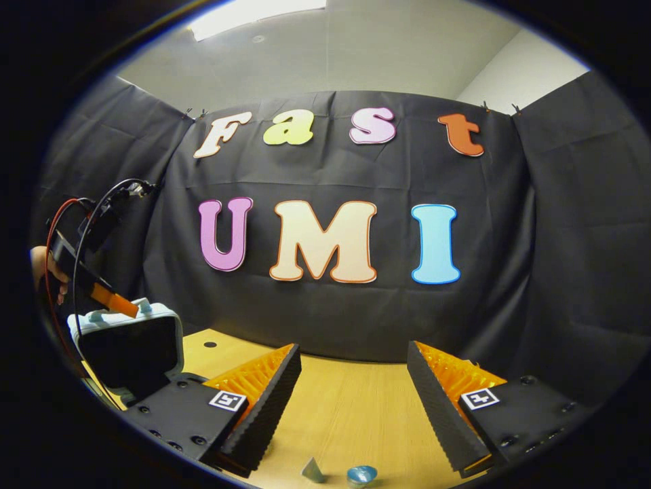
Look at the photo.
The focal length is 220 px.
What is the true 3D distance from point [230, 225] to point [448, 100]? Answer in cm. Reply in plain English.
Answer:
The vector from point [230, 225] to point [448, 100] has a length of 124.8 cm.
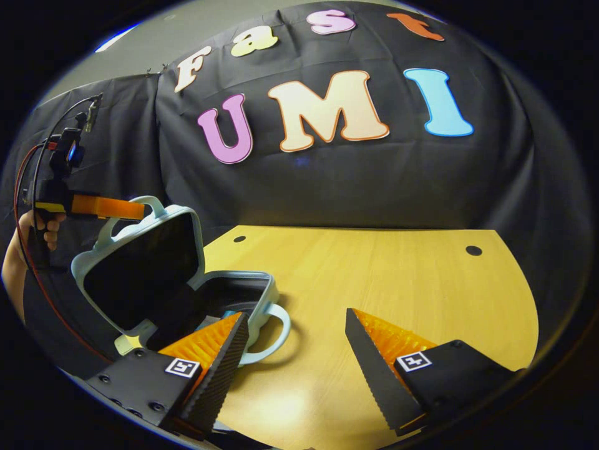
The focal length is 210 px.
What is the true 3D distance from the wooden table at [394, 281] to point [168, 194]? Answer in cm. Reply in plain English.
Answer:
The vector from the wooden table at [394, 281] to point [168, 194] has a length of 126.2 cm.
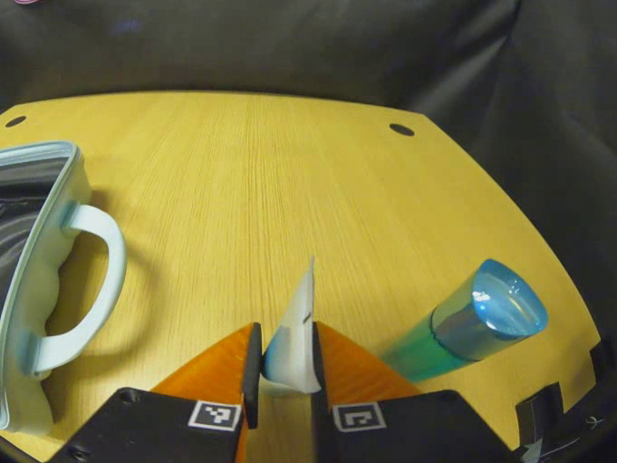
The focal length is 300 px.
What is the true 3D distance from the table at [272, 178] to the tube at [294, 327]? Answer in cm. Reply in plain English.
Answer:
The vector from the table at [272, 178] to the tube at [294, 327] has a length of 26.4 cm.
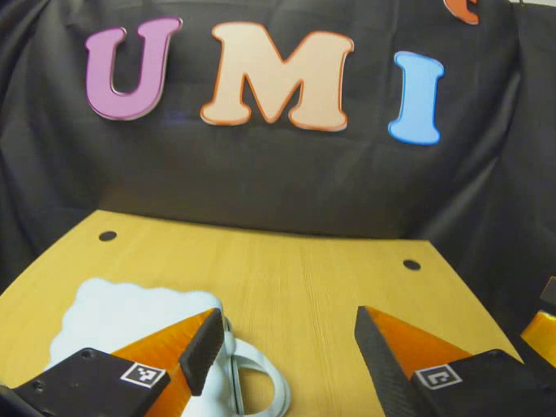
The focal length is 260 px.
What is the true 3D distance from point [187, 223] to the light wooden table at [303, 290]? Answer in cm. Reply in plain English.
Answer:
The vector from point [187, 223] to the light wooden table at [303, 290] has a length of 39.4 cm.
